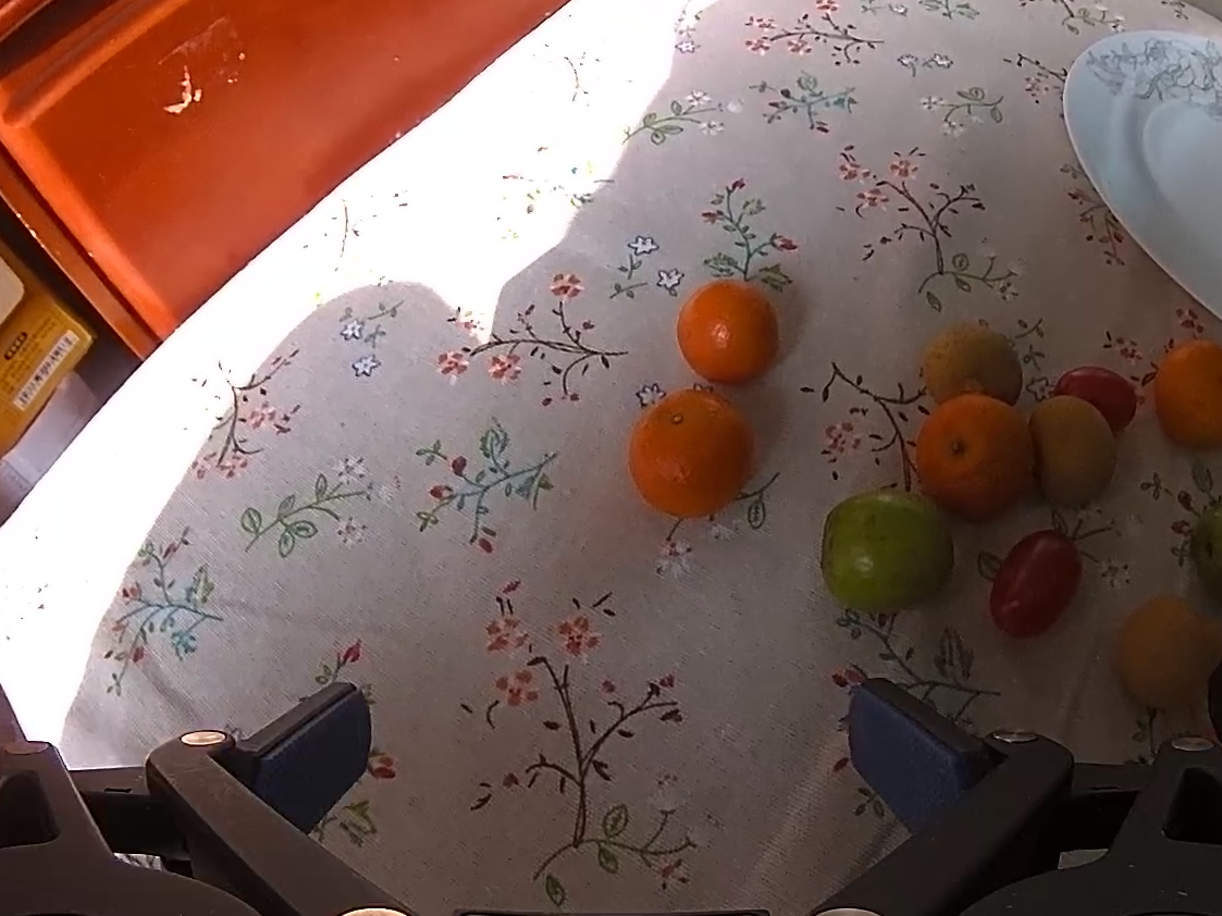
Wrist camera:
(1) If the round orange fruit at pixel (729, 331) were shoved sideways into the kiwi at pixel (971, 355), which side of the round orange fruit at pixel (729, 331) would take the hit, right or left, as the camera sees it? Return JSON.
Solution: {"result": "right"}
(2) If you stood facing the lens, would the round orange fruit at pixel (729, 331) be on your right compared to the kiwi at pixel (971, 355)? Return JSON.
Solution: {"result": "yes"}
